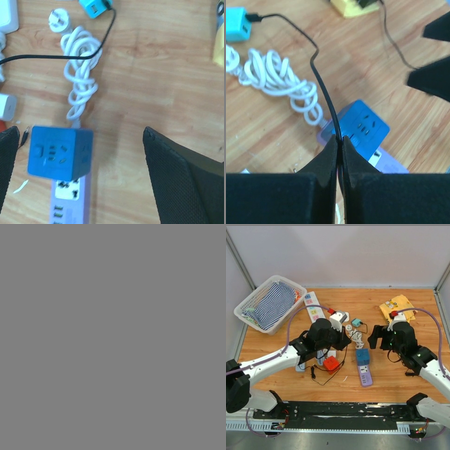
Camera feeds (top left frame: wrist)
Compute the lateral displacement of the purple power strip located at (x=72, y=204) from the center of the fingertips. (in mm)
18mm to the left, more or less.
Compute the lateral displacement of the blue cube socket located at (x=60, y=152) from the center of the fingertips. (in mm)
26mm to the left, more or less.
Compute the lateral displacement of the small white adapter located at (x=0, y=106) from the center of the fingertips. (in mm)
140mm to the left, more or less.
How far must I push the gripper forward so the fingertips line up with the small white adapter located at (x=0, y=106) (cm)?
Estimated 14.0cm.
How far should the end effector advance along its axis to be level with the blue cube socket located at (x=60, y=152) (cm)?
Something like 3.2cm.
